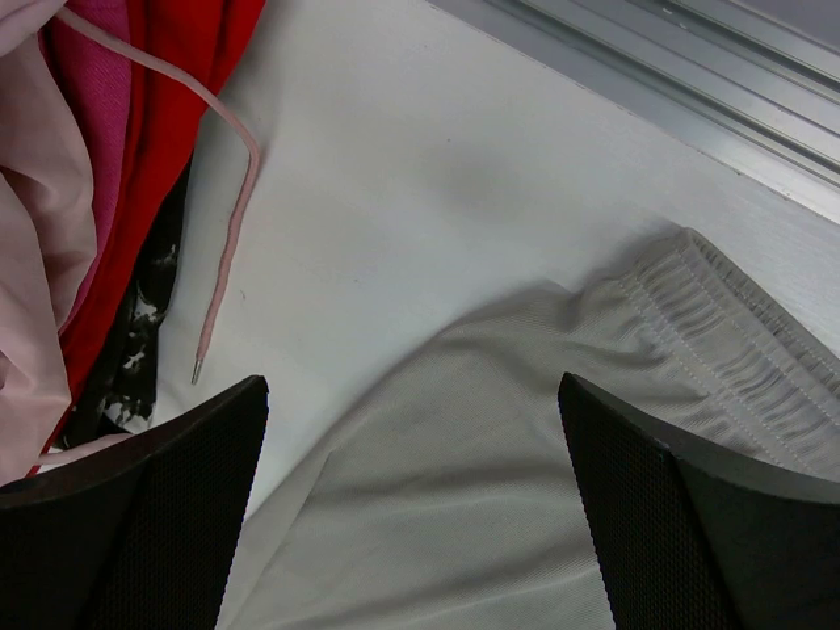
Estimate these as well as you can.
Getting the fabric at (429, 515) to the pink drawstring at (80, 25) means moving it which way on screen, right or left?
Left

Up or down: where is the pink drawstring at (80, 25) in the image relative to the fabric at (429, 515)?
Up

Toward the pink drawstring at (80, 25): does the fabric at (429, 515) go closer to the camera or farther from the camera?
Closer

